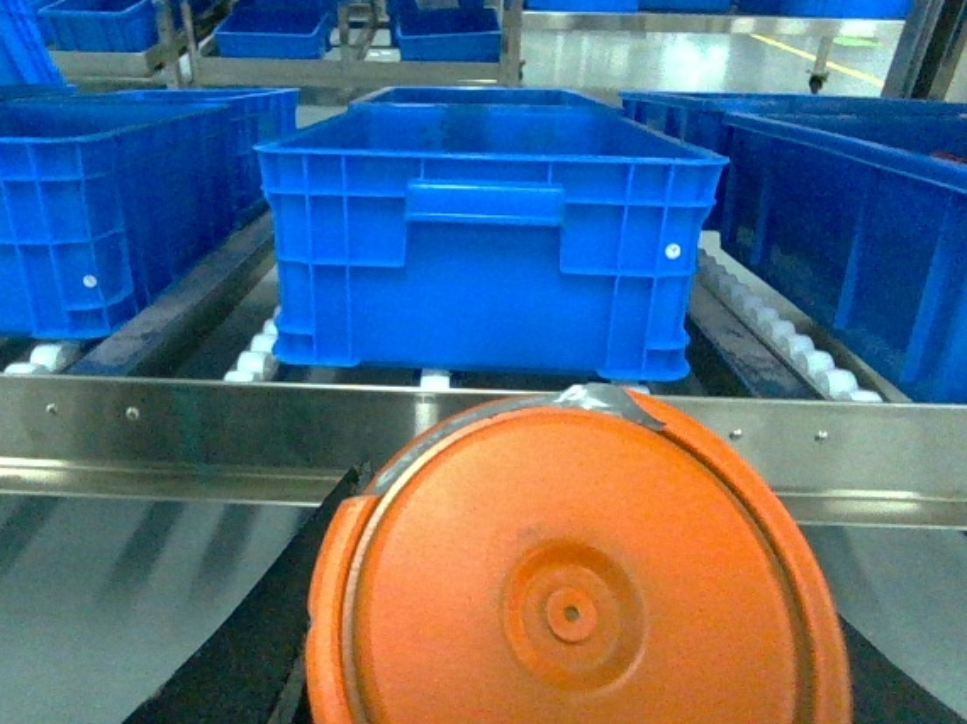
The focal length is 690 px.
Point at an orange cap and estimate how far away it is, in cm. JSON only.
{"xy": [565, 558], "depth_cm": 6.6}
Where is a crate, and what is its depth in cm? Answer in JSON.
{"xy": [452, 236], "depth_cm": 47.2}
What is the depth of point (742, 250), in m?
0.81
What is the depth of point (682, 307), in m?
0.49
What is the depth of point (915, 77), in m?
1.07
